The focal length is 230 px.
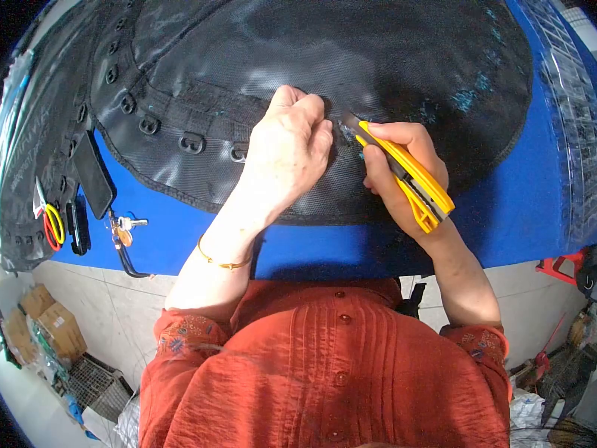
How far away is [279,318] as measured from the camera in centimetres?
21.3

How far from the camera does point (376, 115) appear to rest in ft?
0.785

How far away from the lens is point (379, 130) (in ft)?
0.626

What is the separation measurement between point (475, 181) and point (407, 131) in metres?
0.167

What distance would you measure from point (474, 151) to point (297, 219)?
0.266m

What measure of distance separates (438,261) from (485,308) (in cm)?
12.0

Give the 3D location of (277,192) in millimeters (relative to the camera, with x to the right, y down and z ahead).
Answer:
(-19, -28, 198)

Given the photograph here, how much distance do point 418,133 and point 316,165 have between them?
0.321ft

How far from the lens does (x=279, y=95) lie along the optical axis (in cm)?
20.7

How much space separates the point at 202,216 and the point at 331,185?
170mm

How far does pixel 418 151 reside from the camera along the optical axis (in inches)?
6.77

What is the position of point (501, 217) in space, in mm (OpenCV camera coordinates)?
(306, -14, 244)

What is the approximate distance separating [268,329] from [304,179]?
0.143m

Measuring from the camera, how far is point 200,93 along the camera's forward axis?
24.0 cm

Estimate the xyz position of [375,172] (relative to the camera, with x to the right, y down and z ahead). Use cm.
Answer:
(7.1, -4.9, 20.1)

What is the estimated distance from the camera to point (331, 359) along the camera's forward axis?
0.178m

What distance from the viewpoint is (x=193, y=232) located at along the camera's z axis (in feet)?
0.946

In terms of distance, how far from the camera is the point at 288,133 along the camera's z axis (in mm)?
188
